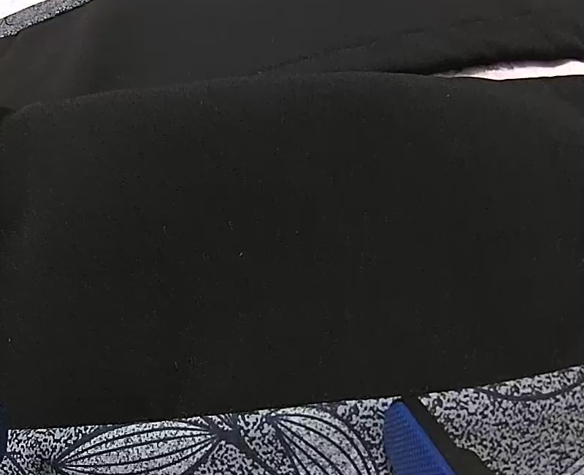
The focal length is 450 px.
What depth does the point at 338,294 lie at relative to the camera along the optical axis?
0.394 ft

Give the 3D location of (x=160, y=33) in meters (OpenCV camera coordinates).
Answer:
(-0.065, -0.110, 0.216)

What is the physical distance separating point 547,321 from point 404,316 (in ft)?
0.154

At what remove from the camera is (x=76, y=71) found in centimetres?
20.7

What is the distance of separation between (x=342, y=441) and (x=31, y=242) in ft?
0.355

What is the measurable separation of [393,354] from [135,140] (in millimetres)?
96

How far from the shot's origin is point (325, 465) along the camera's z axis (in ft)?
0.359

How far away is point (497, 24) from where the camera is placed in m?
0.191

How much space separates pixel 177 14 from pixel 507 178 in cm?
19.0

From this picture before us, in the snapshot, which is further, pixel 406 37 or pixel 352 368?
pixel 406 37

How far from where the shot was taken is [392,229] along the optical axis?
0.125 m

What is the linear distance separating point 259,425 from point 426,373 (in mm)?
47

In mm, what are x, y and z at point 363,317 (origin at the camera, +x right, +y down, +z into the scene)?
(20, 21, 119)

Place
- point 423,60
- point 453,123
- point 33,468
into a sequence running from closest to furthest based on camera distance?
point 33,468, point 453,123, point 423,60

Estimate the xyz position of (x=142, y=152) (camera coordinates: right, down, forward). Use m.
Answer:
(-0.043, -0.026, 0.127)

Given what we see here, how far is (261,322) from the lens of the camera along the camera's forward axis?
0.387ft

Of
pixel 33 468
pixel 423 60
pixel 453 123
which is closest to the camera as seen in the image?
pixel 33 468

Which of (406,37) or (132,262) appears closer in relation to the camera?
(132,262)

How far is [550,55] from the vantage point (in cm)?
17.9

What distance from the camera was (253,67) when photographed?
188 millimetres

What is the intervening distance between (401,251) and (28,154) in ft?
0.395

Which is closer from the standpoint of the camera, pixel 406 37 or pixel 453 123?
pixel 453 123

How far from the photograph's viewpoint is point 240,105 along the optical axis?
13.0cm
